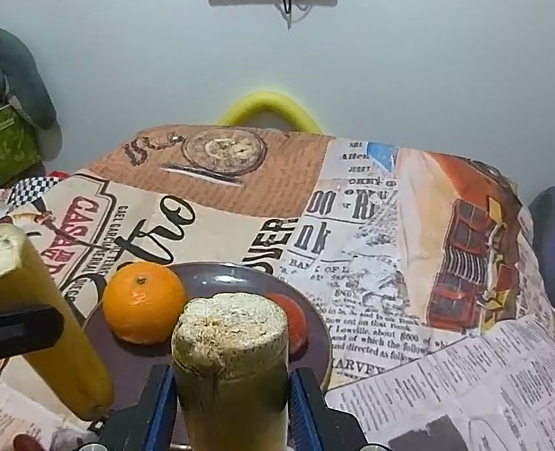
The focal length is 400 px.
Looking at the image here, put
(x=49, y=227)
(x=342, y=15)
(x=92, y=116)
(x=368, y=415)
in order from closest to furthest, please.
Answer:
(x=368, y=415) < (x=49, y=227) < (x=342, y=15) < (x=92, y=116)

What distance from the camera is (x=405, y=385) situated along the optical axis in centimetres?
27.7

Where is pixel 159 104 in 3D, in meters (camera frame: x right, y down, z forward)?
(-0.416, -0.450, 1.390)

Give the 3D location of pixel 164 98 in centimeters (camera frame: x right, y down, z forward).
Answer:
(-39.0, -46.6, 137.6)

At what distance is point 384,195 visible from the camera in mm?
512

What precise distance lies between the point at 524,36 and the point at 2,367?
1485mm

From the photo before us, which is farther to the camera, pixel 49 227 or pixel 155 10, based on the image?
pixel 155 10

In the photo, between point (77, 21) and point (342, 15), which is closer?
point (342, 15)

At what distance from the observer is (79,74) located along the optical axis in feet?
4.467

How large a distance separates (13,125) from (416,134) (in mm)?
1498

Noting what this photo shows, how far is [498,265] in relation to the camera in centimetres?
41.4

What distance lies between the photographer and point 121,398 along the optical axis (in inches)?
9.78

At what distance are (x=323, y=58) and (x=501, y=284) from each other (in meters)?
1.029

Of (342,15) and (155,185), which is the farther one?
(342,15)

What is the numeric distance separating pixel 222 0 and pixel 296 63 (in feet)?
1.047

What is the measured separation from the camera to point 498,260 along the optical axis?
42.3 centimetres

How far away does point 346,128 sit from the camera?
4.347ft

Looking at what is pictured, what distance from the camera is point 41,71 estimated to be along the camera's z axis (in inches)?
53.78

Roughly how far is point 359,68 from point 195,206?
0.931 m

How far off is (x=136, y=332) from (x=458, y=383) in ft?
0.817

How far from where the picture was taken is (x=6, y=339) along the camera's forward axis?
0.114 m

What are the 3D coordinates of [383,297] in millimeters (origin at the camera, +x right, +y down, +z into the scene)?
(99, 64, 362)

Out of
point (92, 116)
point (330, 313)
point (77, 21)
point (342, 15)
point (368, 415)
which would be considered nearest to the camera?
point (368, 415)
